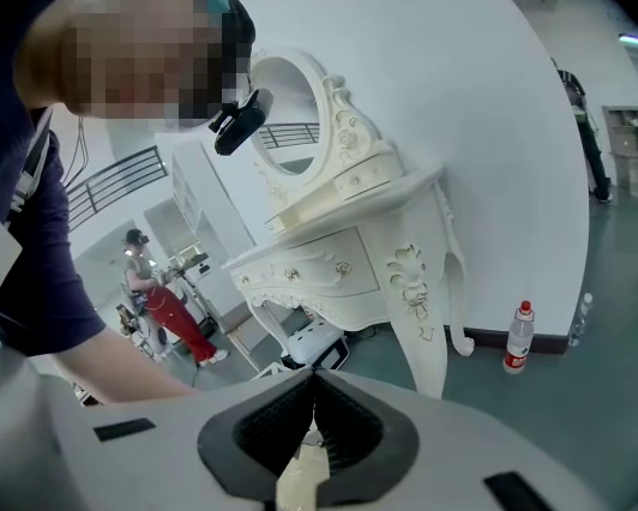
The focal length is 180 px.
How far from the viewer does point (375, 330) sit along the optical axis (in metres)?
0.964

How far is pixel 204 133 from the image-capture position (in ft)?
3.902

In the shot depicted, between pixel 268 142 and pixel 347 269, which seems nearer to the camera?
pixel 347 269

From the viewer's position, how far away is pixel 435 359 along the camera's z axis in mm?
257

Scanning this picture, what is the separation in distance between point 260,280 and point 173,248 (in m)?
3.168

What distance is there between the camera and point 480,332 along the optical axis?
53.8cm

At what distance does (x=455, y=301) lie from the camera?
513 millimetres

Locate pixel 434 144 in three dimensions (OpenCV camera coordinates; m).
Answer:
(0.328, -0.324, 0.432)

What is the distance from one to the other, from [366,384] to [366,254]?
0.216 metres

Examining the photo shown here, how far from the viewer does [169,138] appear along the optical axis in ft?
5.770

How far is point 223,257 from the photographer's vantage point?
6.068ft

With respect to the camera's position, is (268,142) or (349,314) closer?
(349,314)

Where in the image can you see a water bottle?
(518, 335)

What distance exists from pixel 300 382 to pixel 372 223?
208 millimetres

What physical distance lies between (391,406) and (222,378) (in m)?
1.687

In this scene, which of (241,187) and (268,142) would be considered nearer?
(268,142)

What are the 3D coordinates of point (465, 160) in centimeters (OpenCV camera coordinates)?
(40.5, -27.4, 39.9)

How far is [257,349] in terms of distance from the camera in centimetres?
134.3

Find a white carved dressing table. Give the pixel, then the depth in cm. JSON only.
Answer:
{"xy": [348, 250], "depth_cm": 28.7}
